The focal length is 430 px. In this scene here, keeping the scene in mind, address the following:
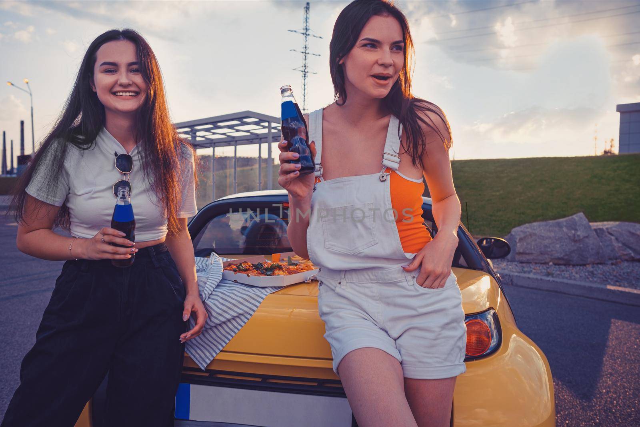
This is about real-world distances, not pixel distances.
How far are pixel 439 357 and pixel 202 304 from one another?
3.28 ft

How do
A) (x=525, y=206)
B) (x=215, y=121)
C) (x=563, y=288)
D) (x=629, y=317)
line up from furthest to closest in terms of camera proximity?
(x=525, y=206), (x=215, y=121), (x=563, y=288), (x=629, y=317)

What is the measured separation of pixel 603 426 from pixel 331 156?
253cm

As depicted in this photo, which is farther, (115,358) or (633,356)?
(633,356)

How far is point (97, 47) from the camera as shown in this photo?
1.74 metres

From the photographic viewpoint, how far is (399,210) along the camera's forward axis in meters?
1.58

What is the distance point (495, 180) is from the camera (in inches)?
914

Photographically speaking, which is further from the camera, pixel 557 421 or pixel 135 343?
pixel 557 421

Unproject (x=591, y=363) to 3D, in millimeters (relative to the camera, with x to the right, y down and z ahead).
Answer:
(2369, 1309, 3721)

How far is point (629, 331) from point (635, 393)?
1.84 metres

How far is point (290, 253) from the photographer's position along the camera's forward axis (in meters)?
2.81

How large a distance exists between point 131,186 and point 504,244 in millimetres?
2510

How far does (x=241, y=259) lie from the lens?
9.02 feet

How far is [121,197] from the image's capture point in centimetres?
154

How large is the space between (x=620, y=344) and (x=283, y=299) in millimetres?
3986

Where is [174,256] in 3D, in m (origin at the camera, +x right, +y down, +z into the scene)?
(-0.65, 0.19, 1.90)

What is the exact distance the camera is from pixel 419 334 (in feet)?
4.76

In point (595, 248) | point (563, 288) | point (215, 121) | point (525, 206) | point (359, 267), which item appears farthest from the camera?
point (525, 206)

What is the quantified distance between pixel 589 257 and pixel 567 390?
6.26 m

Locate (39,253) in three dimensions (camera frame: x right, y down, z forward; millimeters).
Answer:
(-1066, 150, 1617)

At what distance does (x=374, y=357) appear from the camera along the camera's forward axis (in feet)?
4.45

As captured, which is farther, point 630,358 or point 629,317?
point 629,317

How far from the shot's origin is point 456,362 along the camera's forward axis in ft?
4.79
